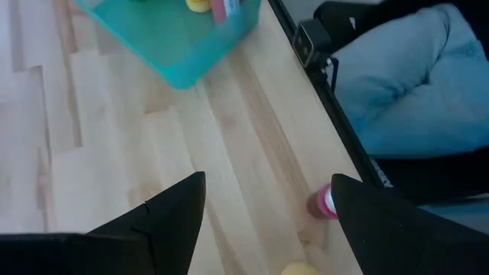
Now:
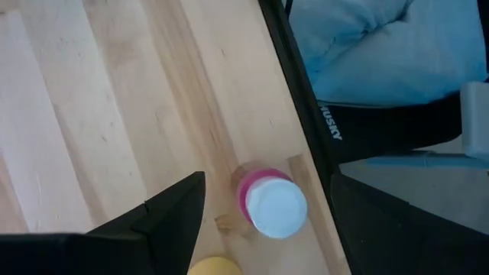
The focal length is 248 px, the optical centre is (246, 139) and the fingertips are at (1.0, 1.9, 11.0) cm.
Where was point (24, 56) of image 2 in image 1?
[176, 131]
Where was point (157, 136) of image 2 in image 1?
[256, 180]
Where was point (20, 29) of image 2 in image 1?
[175, 117]
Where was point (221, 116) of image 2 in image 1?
[296, 162]
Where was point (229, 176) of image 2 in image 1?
[305, 202]
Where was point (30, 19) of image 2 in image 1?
[179, 110]
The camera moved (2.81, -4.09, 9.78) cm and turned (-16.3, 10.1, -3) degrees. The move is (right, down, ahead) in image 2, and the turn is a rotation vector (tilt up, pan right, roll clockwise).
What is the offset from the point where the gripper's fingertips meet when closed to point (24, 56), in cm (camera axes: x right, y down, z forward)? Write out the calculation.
Same point in image 1: (176, 131)
Lens distortion: small
Without the rotation = (176, 131) rotated by (16.3, -10.1, 3) degrees = (122, 49)
Disparity in x = 122 - 24 = 98 px
Pixels from centre = 122 - 246 = -124 px
Depth = (focal length * move right - pixels from centre * move ahead) / disparity = (248 * 2.81 - (-124) * 9.78) / 98 = (696.88 - (-1212.72)) / 98 = 1909.6 / 98 = 19.5 cm
Right of the camera ≈ -17.7 cm
Down from the camera ≈ -6.7 cm
From the fingertips = (right, down, depth) - fingertips = (-17.7, -6.7, 19.5) - (1.0, 1.9, 11.0) = (-18.7, -8.6, 8.5) cm
Would the fingertips close on that exact spot? no
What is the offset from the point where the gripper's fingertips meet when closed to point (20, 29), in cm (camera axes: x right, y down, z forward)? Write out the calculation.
Same point in image 1: (175, 117)
Lens distortion: small
Without the rotation = (175, 117) rotated by (16.3, -10.1, 3) degrees = (120, 32)
Disparity in x = 120 - 20 = 100 px
Pixels from centre = 120 - 246 = -126 px
Depth = (focal length * move right - pixels from centre * move ahead) / disparity = (248 * 2.81 - (-126) * 9.78) / 100 = (696.88 - (-1232.28)) / 100 = 1929.16 / 100 = 19.3 cm
Right of the camera ≈ -17.8 cm
Down from the camera ≈ -8.7 cm
From the fingertips = (right, down, depth) - fingertips = (-17.8, -8.7, 19.3) - (1.0, 1.9, 11.0) = (-18.8, -10.6, 8.3) cm
Would the fingertips close on that exact spot? no
